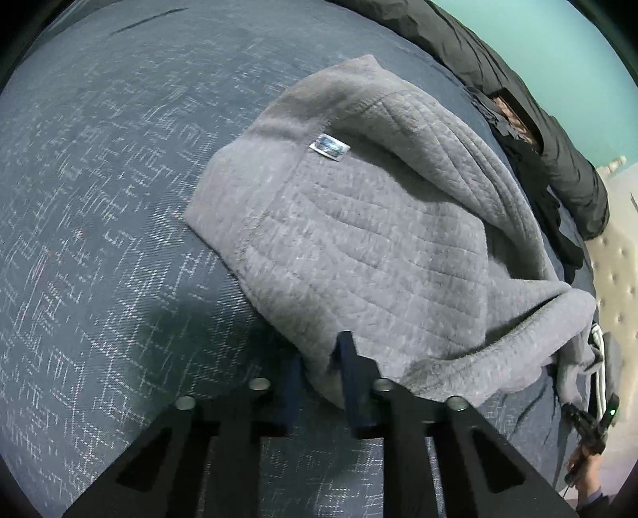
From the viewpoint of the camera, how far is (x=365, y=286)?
127 mm

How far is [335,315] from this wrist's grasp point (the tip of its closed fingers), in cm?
2.3

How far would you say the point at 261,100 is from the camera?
153 millimetres

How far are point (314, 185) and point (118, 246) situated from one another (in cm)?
11.1

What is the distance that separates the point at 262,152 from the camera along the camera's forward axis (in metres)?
0.12

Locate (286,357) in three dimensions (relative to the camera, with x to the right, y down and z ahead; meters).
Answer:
(-0.017, 0.042, 0.115)

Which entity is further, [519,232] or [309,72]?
[309,72]

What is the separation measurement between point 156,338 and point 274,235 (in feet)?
0.25

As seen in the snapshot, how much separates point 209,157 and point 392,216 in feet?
0.38

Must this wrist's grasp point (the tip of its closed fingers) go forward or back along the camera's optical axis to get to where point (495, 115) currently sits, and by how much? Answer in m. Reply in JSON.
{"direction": "forward", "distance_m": 0.326}

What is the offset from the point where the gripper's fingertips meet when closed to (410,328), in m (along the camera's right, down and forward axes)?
(0.052, -0.002, 0.000)

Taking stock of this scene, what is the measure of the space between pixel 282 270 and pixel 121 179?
0.355 ft

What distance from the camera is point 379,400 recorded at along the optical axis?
7.1 centimetres

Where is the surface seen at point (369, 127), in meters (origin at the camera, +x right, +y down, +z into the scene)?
(0.031, -0.090, 0.132)

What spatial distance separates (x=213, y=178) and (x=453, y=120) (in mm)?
152

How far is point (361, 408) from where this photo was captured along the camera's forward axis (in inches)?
2.69

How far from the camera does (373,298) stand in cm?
12.7

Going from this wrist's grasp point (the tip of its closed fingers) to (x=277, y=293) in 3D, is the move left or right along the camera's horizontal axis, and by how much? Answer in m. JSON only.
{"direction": "left", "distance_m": 0.019}

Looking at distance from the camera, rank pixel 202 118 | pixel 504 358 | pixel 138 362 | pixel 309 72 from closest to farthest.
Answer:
pixel 138 362
pixel 504 358
pixel 202 118
pixel 309 72

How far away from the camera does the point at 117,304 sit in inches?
3.33

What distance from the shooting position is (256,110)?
148mm

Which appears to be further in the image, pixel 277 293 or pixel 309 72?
pixel 309 72

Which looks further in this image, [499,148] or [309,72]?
[499,148]

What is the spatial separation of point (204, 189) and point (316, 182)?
62mm

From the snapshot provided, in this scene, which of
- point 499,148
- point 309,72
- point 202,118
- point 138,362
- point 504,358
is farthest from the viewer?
point 499,148

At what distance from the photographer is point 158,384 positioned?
8.4 cm

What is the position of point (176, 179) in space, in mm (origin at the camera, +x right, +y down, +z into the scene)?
(-79, -51, 111)
